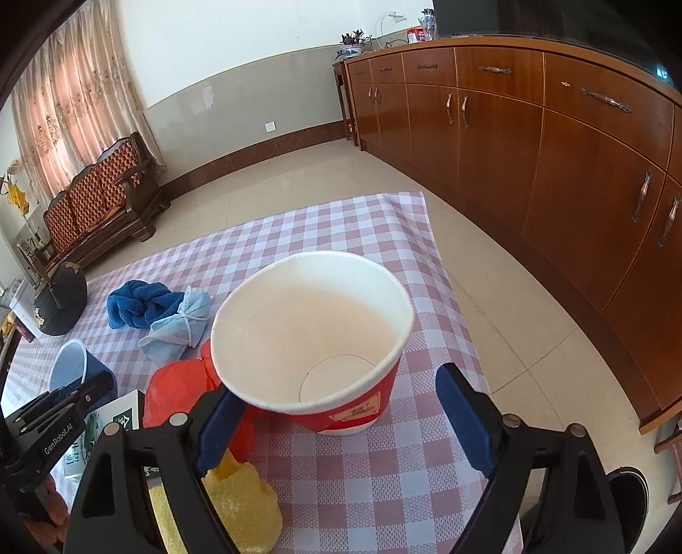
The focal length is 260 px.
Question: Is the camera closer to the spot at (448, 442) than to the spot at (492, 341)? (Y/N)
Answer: Y

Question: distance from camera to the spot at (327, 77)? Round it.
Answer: 171 centimetres

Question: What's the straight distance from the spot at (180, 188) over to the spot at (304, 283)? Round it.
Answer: 264 centimetres

